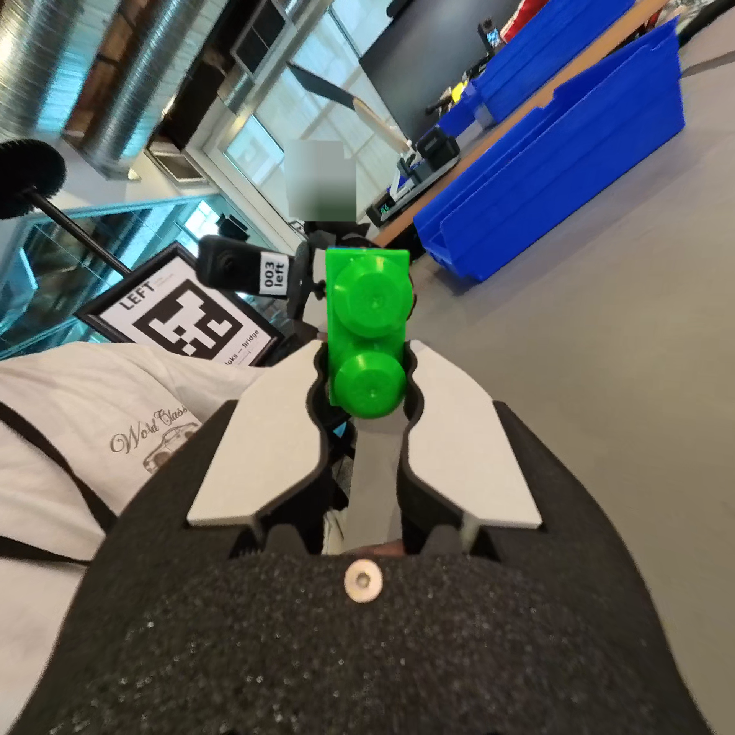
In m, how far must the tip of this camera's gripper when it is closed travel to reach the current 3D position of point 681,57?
0.783

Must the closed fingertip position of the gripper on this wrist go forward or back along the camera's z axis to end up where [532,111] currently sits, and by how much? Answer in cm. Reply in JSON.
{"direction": "forward", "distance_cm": 34.4}

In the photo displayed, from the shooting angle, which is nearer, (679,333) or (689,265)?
(679,333)

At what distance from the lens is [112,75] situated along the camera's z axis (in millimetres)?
2761

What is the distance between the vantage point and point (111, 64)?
8.893 ft

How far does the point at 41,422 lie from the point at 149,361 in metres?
0.138

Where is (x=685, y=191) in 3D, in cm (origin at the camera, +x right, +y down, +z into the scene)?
(28.2, -15.5, 27.3)

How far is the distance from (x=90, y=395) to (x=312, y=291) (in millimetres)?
313

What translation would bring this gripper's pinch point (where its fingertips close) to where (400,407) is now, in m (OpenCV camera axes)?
(0.037, 0.053, 0.197)

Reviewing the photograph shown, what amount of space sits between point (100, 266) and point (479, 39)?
497.8 centimetres

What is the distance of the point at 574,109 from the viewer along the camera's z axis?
32.3 centimetres

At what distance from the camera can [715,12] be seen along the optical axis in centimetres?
71.6

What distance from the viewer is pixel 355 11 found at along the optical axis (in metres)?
3.696

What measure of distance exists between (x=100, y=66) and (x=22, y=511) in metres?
4.136

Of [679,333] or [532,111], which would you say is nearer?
[679,333]

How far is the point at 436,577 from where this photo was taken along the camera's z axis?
0.163 feet

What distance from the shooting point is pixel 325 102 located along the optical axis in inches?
164.46

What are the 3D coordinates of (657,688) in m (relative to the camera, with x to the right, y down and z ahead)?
(0.040, 0.044, 0.042)

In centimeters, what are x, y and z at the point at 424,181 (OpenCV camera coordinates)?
(13.2, -42.7, 70.9)

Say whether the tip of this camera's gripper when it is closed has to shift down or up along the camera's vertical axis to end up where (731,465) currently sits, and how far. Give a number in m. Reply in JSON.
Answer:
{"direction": "down", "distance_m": 0.052}

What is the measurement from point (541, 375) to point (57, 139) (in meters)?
3.870

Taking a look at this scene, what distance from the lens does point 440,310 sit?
0.452 m

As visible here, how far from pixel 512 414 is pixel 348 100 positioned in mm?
1389

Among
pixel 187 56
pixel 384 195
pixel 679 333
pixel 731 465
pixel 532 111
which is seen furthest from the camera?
pixel 187 56

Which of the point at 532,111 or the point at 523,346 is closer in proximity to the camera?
the point at 523,346

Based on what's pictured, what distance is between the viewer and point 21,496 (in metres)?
0.276

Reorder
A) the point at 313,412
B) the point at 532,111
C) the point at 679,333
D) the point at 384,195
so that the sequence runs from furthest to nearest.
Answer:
the point at 384,195 → the point at 532,111 → the point at 679,333 → the point at 313,412
